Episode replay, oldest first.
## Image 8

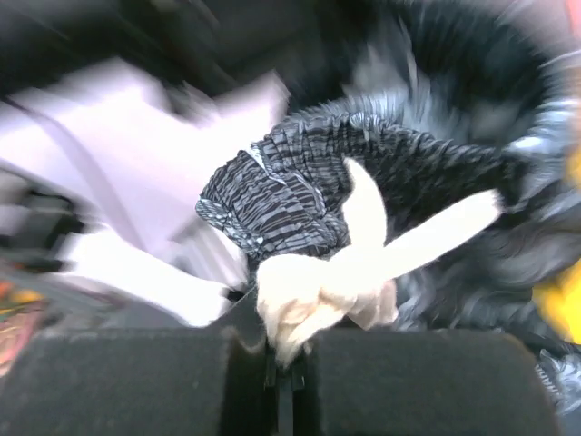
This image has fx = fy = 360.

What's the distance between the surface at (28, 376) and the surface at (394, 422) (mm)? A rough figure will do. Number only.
32
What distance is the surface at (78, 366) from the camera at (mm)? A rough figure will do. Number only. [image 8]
32
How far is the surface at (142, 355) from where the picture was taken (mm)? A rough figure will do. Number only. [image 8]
33
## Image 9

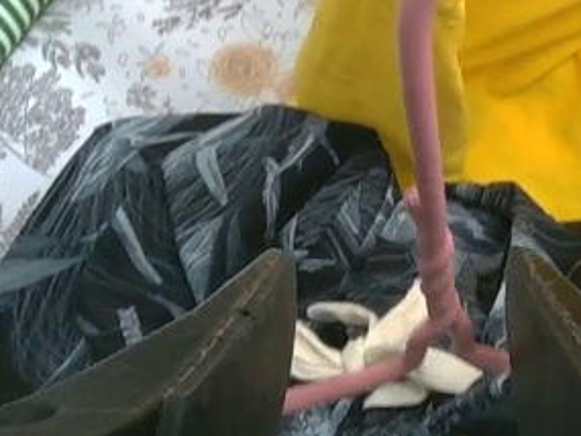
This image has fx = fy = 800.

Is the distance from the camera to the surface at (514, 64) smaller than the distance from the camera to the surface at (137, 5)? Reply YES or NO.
YES
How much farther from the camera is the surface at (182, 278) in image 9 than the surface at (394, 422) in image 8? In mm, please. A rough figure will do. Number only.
387
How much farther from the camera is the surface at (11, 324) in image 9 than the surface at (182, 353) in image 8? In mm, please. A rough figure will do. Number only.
392
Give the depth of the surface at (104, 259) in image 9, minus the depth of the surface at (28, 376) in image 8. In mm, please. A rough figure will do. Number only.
381
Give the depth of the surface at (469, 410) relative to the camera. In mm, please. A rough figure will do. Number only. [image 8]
30
